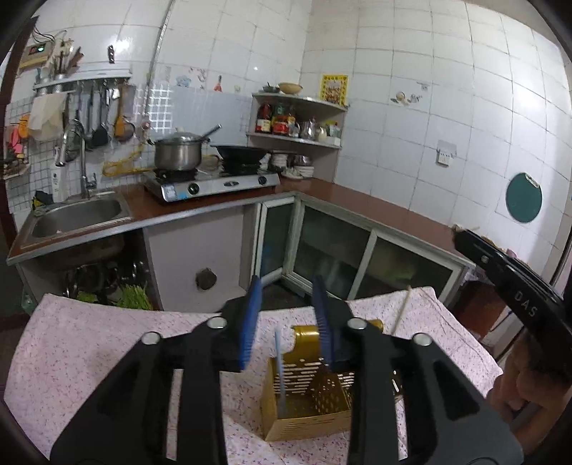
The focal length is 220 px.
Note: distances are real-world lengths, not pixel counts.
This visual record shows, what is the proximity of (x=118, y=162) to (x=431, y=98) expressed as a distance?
2034mm

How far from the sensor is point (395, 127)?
1349 mm

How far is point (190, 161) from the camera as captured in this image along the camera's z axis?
3.057ft

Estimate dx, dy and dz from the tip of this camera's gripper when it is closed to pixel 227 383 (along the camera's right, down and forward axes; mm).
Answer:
(-88, 197, 133)

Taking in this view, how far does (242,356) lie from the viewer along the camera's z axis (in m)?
0.063

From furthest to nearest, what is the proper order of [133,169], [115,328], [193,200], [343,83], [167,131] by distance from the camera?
[343,83]
[167,131]
[133,169]
[193,200]
[115,328]

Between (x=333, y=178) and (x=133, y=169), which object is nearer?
(x=133, y=169)

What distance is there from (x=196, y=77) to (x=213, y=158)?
58.3cm

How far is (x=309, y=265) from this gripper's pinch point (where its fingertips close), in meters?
1.380

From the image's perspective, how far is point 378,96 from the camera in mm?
1357

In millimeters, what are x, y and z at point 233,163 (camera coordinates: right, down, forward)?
(-297, -373, 1193)

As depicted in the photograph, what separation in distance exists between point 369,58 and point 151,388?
2014mm

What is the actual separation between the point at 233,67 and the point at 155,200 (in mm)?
1109

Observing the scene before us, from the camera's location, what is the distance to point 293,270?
158.0 cm

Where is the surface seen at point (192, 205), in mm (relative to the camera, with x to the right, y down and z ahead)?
(-392, -101, 870)

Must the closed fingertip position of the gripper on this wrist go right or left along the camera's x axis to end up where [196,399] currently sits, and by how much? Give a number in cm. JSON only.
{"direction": "left", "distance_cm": 2.2}

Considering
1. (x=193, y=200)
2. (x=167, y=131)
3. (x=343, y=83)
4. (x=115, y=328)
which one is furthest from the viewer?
(x=343, y=83)

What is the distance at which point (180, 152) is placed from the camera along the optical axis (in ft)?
2.877

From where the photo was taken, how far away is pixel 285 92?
139.4 centimetres

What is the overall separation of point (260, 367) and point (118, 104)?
1293 mm

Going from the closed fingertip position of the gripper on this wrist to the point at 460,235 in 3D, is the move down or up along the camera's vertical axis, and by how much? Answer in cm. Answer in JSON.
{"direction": "up", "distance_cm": 2.9}

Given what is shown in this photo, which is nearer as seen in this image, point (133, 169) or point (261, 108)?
point (133, 169)

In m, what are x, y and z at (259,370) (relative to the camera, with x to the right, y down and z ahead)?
(-0.041, 0.225, 0.298)

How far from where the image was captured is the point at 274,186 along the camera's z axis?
1324mm

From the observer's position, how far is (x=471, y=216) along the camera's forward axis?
3.686 ft

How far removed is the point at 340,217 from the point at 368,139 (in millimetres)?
779
